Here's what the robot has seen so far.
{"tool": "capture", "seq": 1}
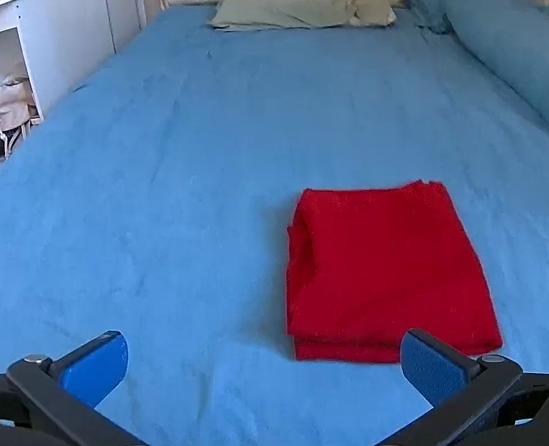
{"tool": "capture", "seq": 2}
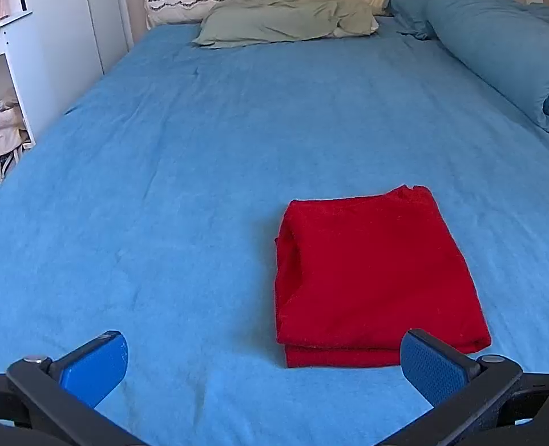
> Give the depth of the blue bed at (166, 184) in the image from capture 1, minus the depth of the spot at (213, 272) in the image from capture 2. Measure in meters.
0.123
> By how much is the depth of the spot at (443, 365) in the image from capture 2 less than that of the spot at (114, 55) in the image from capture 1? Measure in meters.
1.120
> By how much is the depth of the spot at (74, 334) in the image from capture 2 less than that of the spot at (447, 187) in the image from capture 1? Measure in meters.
0.190
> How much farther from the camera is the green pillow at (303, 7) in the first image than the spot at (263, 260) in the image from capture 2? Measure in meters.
0.895
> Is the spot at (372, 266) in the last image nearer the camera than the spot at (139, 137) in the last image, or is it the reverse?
spot at (372, 266) in the last image
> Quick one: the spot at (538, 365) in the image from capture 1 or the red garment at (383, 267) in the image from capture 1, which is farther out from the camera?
red garment at (383, 267) in the image from capture 1
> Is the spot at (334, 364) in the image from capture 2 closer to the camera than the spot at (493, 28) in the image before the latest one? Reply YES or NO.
YES
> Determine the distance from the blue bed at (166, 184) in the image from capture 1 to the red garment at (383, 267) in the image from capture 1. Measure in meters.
0.368
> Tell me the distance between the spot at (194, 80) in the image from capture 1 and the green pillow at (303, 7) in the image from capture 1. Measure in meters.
0.689
